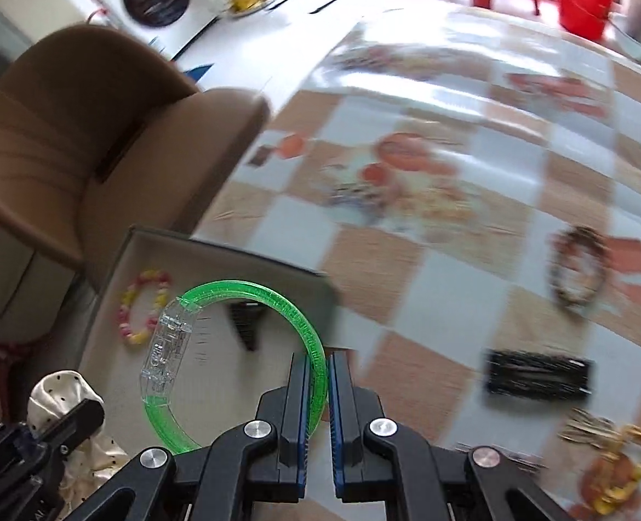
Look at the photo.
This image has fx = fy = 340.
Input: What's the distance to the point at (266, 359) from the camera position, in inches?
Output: 9
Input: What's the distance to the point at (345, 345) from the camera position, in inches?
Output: 9
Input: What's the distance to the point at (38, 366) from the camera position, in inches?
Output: 45
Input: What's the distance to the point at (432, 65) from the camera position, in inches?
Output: 11
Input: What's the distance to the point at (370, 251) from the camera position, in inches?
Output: 9
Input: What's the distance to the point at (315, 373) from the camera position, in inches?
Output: 4
